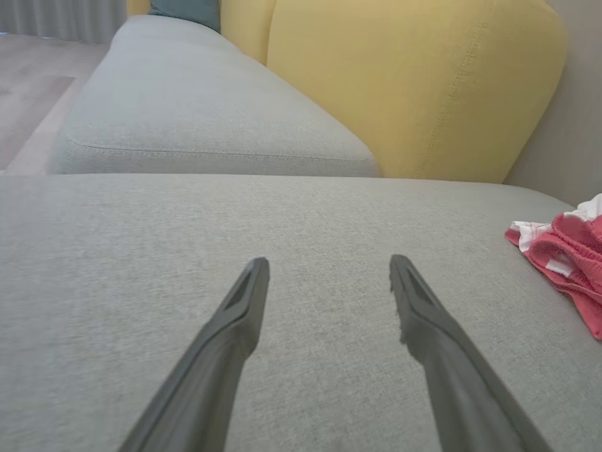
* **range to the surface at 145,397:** 13 cm.
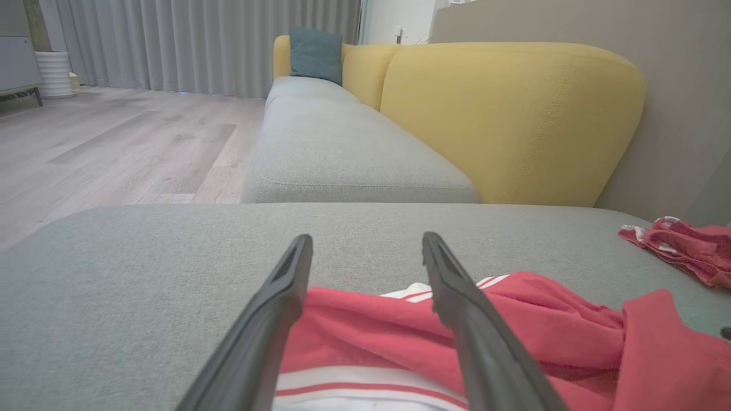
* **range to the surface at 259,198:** 56 cm.
